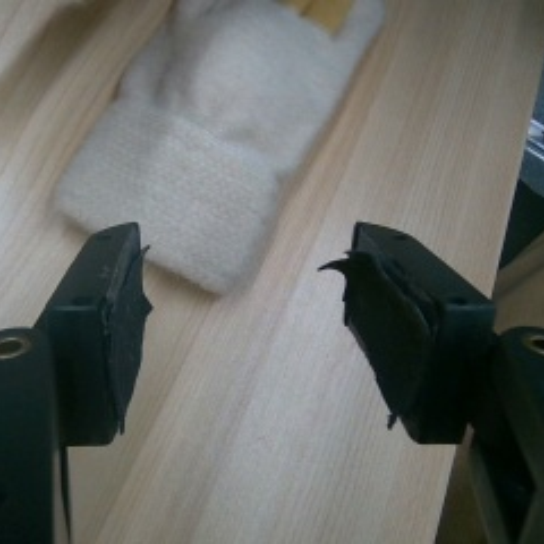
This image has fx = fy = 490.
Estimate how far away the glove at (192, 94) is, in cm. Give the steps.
Real size ~ 8.0 cm
Opposite edges: (132, 64), (306, 151)
Size in the image = sqrt((306 - 132)**2 + (151 - 64)**2) = 195 px
Depth = focal length * real size / size in the image = 490 * 8.0 / 195 = 20.1 cm
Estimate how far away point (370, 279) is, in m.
0.098
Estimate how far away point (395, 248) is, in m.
0.097
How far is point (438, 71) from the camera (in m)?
0.253
